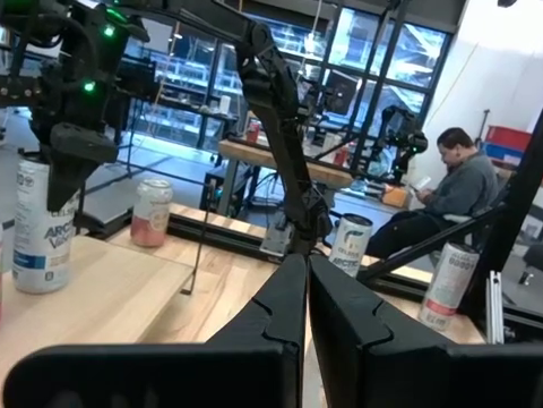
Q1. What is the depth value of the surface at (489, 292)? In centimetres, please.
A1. It's roughly 69.9 cm from the lens.

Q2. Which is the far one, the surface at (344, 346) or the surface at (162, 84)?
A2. The surface at (162, 84) sits farther back.

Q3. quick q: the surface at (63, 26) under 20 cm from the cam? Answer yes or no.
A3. No.

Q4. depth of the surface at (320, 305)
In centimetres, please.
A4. Depth: 8.6 cm.

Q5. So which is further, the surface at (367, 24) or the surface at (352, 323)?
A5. The surface at (367, 24), I'd say.

